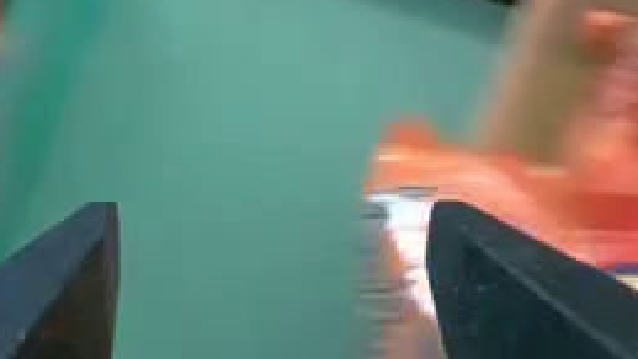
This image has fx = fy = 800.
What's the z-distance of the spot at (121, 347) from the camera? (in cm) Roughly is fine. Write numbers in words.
Twenty-eight centimetres.

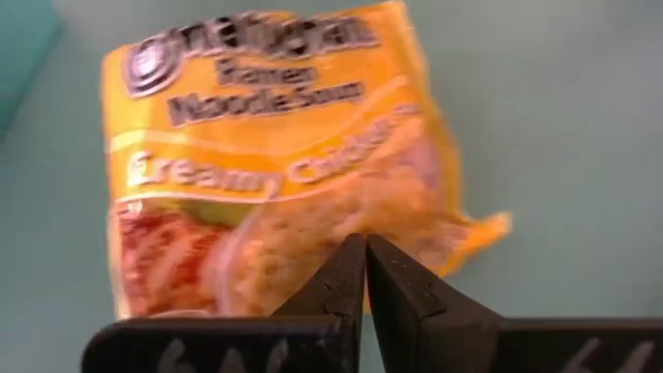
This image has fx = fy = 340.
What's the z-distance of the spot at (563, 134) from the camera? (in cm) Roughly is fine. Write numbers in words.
Eighteen centimetres.

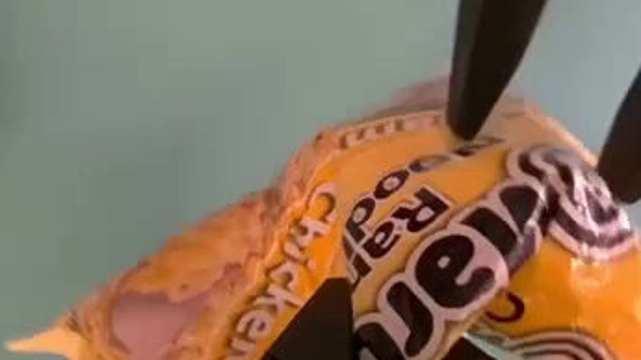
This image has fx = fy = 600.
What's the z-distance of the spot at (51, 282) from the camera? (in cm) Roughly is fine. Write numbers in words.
Eighteen centimetres.

